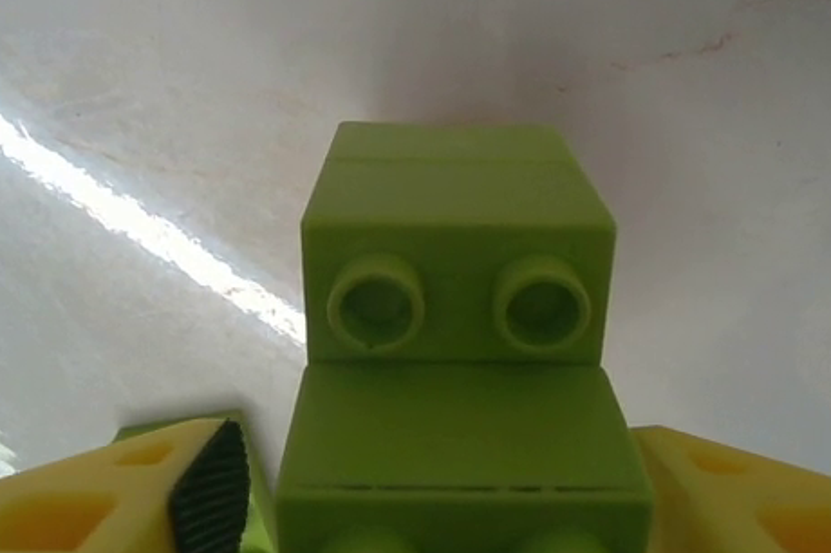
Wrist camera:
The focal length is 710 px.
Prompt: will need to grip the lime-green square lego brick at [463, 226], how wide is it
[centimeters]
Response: 3.5

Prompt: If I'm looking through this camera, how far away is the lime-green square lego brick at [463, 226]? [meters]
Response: 0.079

